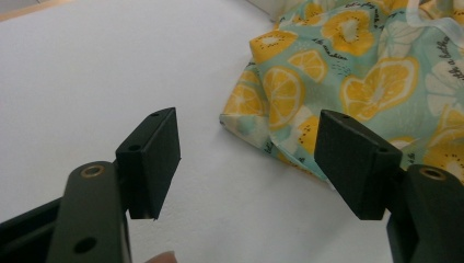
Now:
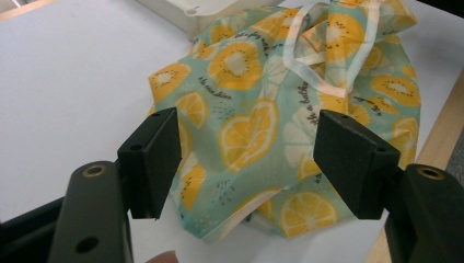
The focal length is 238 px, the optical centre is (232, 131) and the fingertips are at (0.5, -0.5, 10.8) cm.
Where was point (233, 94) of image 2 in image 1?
[347, 57]
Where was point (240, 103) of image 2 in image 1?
[354, 66]
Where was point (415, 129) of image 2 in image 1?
out of view
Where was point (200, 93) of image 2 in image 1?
[318, 51]
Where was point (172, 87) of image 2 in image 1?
[282, 47]
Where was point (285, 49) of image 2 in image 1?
[407, 16]
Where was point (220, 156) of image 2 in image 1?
[341, 107]
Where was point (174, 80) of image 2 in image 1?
[283, 41]
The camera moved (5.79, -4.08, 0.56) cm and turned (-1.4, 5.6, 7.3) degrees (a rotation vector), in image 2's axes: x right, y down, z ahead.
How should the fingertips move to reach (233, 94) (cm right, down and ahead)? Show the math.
In image 1: (347, 57)
Lens distortion: small
With the camera's turn undone = (347, 57) rotated by (1.4, -5.6, -7.3) degrees = (310, 41)
Shift in x = 310 − 233 = 77 px
Pixels from centre = 310 − 232 = 78 px
Depth = (focal length × move right − pixels from centre × move ahead) / shift = (238 × 5.79 − 78 × 0.56) / 77 = (1378.02 − 43.68) / 77 = 1334.34 / 77 = 17.3 cm
Right of the camera = (x − centre x) × depth / focal length = (233 − 232) × 17.3 / 238 = 0.1 cm
Down from the camera = (y − centre y) × depth / focal length = (94 − 131) × 17.3 / 238 = -2.7 cm
Offset = (right, down, depth) − fingertips = (0.1, -2.7, 17.3) − (0.5, -0.5, 10.8) = (-0.4, -2.2, 6.5) cm
Between the fingers? no
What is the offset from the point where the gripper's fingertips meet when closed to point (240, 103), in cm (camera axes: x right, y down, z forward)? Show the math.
In image 1: (354, 66)
Lens distortion: small
With the camera's turn undone = (354, 66) rotated by (1.4, -5.6, -7.3) degrees = (318, 50)
Shift in x = 318 − 240 = 78 px
Pixels from centre = 318 − 232 = 86 px
Depth = (focal length × move right − pixels from centre × move ahead) / shift = (238 × 5.79 − 86 × 0.56) / 78 = (1378.02 − 48.16) / 78 = 1329.86 / 78 = 17.0 cm
Right of the camera = (x − centre x) × depth / focal length = (240 − 232) × 17.0 / 238 = 0.6 cm
Down from the camera = (y − centre y) × depth / focal length = (103 − 131) × 17.0 / 238 = -2.0 cm
Offset = (right, down, depth) − fingertips = (0.6, -2.0, 17.0) − (0.5, -0.5, 10.8) = (0.1, -1.5, 6.2) cm
Between the fingers? no
